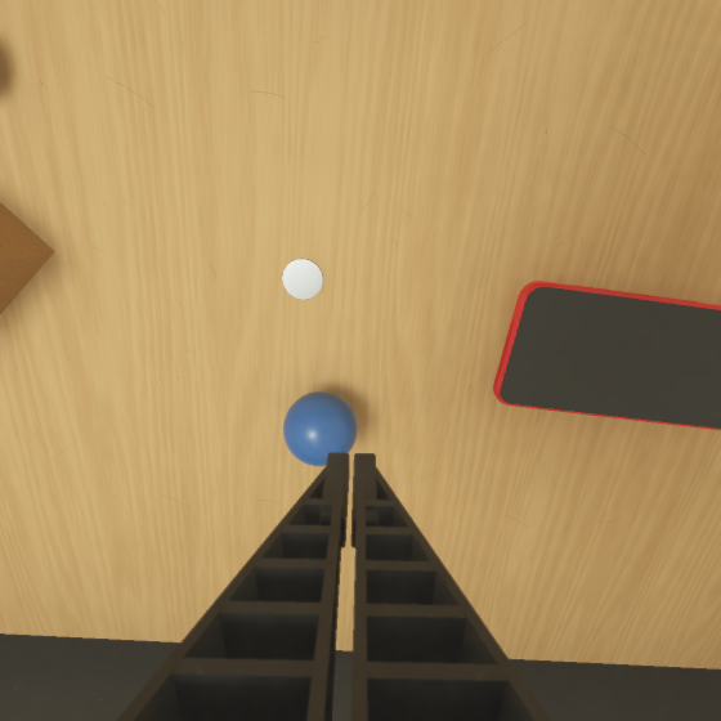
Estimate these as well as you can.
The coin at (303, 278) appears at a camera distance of 22.0 cm.
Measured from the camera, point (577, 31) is 18.2 cm away.
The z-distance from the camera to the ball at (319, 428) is 21.1 cm.
